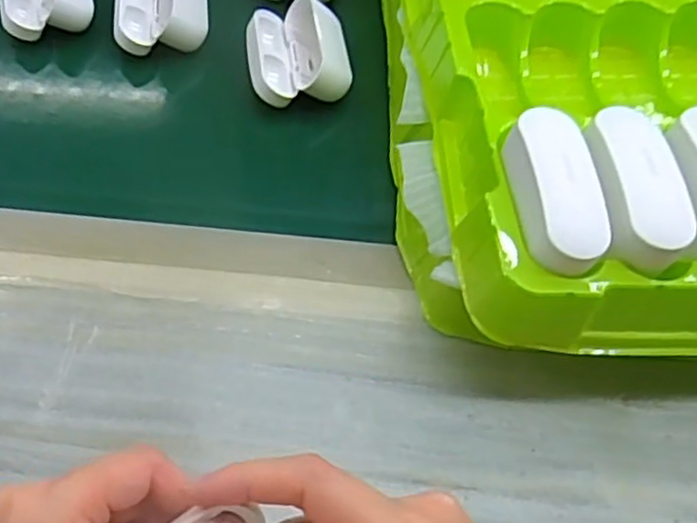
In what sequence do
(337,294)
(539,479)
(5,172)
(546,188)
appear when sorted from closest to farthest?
(546,188) < (539,479) < (337,294) < (5,172)

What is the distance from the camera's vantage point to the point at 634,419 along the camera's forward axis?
0.297 m

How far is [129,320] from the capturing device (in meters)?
0.290

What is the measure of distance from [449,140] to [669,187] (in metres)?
0.090

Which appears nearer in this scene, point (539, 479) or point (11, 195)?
point (539, 479)

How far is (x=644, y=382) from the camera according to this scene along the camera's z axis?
0.306m

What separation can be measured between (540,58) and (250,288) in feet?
0.579

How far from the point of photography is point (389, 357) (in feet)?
0.981

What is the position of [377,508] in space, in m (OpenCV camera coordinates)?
(0.008, 0.069, 0.190)

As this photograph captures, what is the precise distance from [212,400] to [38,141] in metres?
0.189

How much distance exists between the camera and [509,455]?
282mm

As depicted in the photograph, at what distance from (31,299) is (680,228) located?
0.255m

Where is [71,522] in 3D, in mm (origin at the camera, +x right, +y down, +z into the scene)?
(-80, 76, 182)

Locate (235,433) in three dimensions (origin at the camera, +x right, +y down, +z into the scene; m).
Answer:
(-0.046, 0.070, 0.268)

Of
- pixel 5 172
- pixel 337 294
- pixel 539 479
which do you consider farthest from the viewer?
pixel 5 172

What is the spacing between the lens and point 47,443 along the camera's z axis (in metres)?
0.257

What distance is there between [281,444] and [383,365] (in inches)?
2.26

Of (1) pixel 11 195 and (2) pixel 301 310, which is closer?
(2) pixel 301 310

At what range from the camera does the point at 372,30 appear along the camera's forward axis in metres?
0.417

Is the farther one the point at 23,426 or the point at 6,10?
the point at 6,10

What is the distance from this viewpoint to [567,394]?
0.980ft

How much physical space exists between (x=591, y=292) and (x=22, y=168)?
0.293 metres

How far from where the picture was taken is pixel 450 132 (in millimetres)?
316
